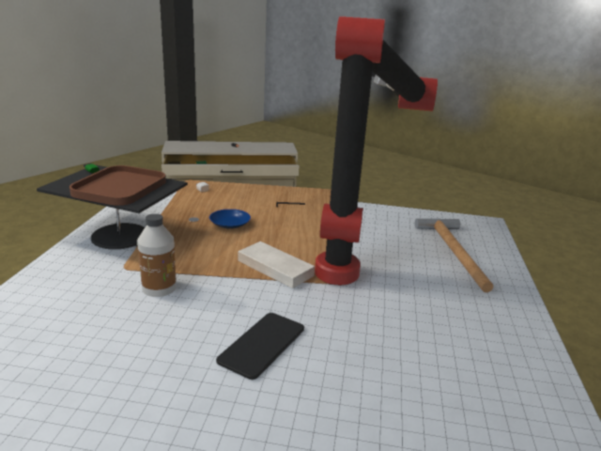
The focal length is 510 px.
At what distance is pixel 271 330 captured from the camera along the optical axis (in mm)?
869

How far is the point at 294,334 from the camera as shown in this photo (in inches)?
33.96

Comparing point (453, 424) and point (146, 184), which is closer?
point (453, 424)

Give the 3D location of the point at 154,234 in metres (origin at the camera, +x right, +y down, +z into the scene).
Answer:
(-0.261, 0.016, 0.915)

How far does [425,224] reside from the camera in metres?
1.279

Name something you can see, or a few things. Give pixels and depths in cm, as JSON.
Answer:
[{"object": "hammer", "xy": [456, 248], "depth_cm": 115.5}, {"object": "phone", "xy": [260, 346], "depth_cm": 82.9}, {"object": "bowl", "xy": [229, 218], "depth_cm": 127.5}, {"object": "bottle", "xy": [157, 258], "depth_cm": 92.2}]

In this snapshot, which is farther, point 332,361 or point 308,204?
point 308,204

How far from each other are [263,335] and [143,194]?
41.3 centimetres

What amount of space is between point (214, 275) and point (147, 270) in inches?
5.73

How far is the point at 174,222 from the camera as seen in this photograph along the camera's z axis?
49.11 inches

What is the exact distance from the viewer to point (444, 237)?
1.218m

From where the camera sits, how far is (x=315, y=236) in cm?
121.9

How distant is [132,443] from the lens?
65.4 cm

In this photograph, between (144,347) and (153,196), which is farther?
(153,196)

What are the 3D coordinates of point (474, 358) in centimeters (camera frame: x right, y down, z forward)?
(28.7, 21.9, 84.3)

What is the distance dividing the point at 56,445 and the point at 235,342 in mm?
289

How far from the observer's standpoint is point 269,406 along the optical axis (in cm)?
72.3

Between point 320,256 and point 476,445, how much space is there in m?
0.478
